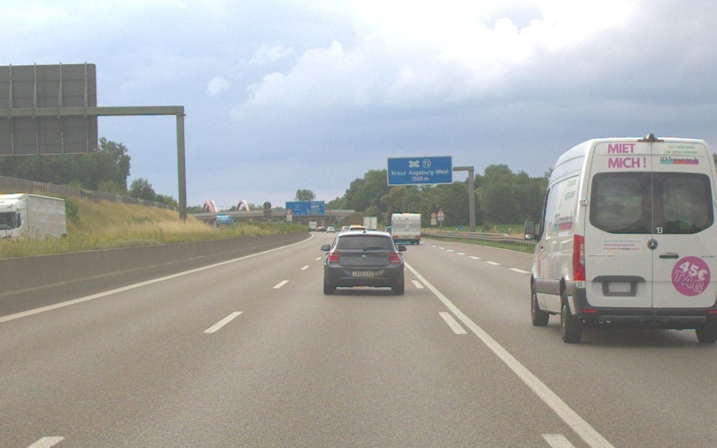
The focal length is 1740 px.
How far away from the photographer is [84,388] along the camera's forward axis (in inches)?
635

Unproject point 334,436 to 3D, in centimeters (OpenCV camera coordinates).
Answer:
(-17, 153, 1255)

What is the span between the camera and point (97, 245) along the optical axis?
42.8 m

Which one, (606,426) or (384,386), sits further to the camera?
(384,386)

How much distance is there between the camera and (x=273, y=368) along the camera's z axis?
60.0 ft

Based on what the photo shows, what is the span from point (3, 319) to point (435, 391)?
13092 mm

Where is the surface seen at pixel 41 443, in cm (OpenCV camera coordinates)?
(-223, 153, 1224)

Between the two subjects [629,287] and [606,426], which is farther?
[629,287]

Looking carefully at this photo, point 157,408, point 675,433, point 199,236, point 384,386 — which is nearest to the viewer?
point 675,433

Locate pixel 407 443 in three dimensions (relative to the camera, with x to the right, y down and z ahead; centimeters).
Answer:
(35, 153, 1217)

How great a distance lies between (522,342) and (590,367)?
3760 millimetres

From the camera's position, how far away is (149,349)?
2076 cm

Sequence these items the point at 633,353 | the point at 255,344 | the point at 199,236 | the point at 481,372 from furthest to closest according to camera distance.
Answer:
the point at 199,236, the point at 255,344, the point at 633,353, the point at 481,372

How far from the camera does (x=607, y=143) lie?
21.5m

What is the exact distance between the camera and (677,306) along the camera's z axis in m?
20.5

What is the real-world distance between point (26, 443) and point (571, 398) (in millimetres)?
5237

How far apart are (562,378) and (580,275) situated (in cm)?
551

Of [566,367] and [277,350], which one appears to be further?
[277,350]

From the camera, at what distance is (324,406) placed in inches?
569

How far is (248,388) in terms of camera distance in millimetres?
16133

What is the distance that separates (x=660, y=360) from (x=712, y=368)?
938 millimetres

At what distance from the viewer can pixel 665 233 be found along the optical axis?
2050 centimetres

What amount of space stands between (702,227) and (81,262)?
801 inches
